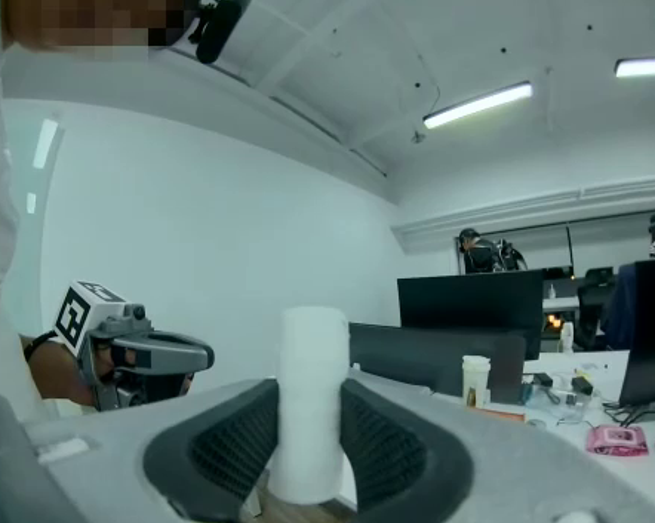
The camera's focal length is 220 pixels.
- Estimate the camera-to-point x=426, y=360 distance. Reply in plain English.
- I'd say 0.84 m.
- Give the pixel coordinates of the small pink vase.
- I can't answer that: there isn't a small pink vase in the photo.
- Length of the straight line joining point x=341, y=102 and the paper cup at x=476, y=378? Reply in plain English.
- About 3.29 m, straight-line.
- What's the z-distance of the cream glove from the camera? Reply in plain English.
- I'd need a view that shows the cream glove, and this one doesn't.
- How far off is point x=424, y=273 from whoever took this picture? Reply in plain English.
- The camera is 3.85 m from point x=424, y=273.
